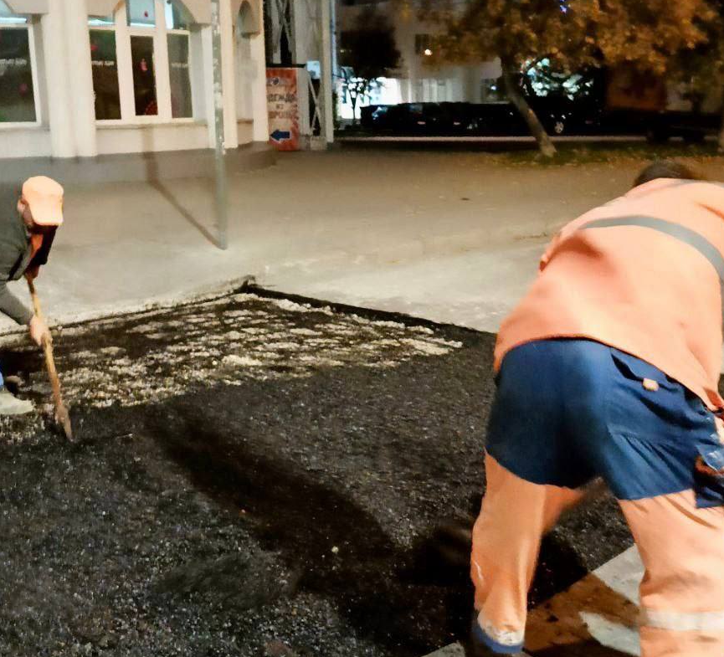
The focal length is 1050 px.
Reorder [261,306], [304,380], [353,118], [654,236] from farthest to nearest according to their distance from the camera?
[353,118]
[261,306]
[304,380]
[654,236]

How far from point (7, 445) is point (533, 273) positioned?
207 inches

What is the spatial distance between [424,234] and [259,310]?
322 cm

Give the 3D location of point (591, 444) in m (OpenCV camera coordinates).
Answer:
(0.55, 0.28, 2.49)

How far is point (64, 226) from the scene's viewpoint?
38.5 ft

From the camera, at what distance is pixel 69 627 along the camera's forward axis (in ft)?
11.4

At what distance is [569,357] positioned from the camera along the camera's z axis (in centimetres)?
248

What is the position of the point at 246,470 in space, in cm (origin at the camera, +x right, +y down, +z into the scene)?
(-52, 65, 480)

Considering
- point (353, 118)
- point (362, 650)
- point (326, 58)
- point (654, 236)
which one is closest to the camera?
point (654, 236)

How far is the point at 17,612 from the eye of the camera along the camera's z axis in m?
3.58

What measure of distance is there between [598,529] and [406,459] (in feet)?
3.55

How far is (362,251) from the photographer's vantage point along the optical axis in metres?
10.2

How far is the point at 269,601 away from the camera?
3.61 metres

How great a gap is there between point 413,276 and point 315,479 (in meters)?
4.87

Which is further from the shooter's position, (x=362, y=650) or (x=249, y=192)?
(x=249, y=192)

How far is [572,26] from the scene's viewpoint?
1951 centimetres

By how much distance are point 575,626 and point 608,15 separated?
18.2m

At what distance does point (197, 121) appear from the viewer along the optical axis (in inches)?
737

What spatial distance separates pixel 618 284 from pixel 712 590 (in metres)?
0.78

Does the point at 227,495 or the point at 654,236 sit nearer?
the point at 654,236

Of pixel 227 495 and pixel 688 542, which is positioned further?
pixel 227 495

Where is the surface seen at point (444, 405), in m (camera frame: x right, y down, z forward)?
(0.45, 0.42, 5.68)

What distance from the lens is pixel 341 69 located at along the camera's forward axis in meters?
62.7
